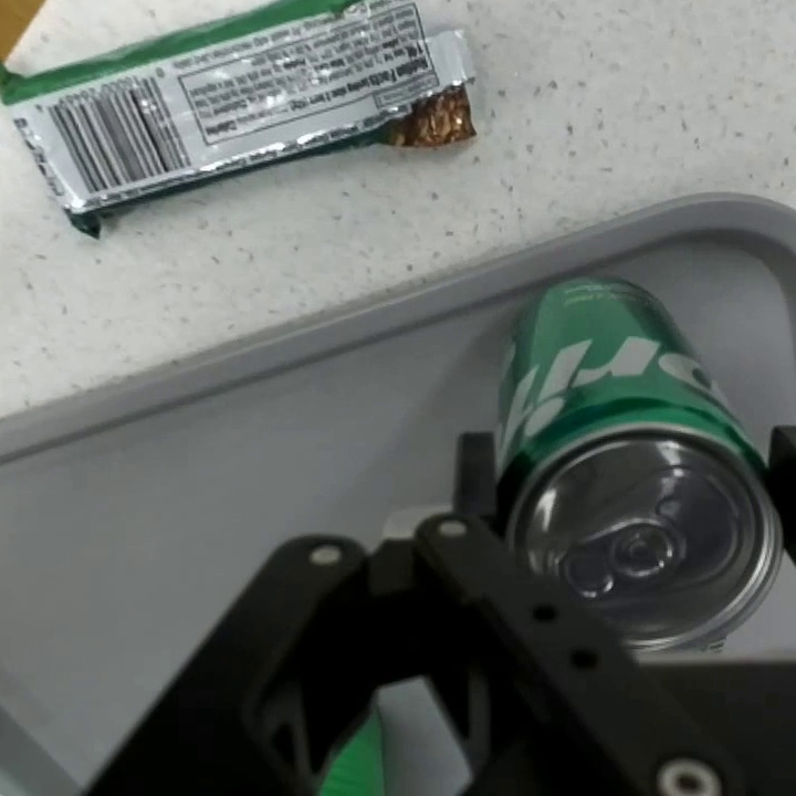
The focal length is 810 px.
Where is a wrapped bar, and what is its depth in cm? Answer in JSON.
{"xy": [247, 105], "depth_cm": 22.4}
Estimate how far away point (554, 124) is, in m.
0.25
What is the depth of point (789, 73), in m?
0.25
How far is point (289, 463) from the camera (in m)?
0.31
